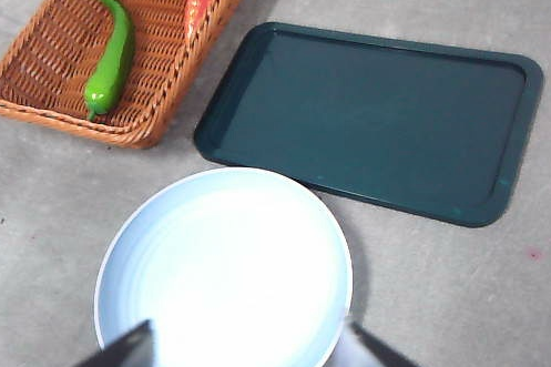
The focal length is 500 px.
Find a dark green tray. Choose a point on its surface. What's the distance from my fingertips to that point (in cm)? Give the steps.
Where the fingertips would meet: at (251, 355), depth ≈ 12.3 cm
Dark green tray: at (371, 122), depth ≈ 41.9 cm
Forward = object depth - fingertip depth = 41.9 - 12.3 = 29.6 cm
Right of the fingertips ≈ 10.3 cm
Down from the fingertips ≈ -12.5 cm
Straight-line distance = √(forward² + right² + down²) = √(29.6² + 10.3² + (-12.5)²) = 33.7 cm
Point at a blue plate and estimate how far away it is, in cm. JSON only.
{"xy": [227, 288], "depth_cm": 39.0}
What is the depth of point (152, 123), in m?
0.406
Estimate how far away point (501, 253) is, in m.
0.354
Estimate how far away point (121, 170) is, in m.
0.465
